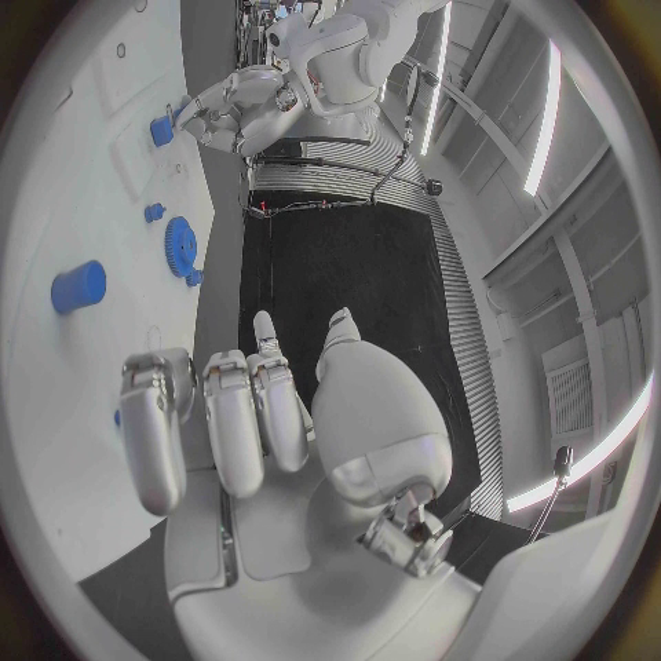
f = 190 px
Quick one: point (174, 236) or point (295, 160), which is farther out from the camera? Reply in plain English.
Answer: Point (295, 160) is deeper.
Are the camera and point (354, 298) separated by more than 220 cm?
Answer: no
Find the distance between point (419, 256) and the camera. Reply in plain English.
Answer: About 114.3 cm.
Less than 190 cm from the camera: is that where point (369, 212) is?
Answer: yes
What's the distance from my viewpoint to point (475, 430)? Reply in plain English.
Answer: About 102.6 cm.
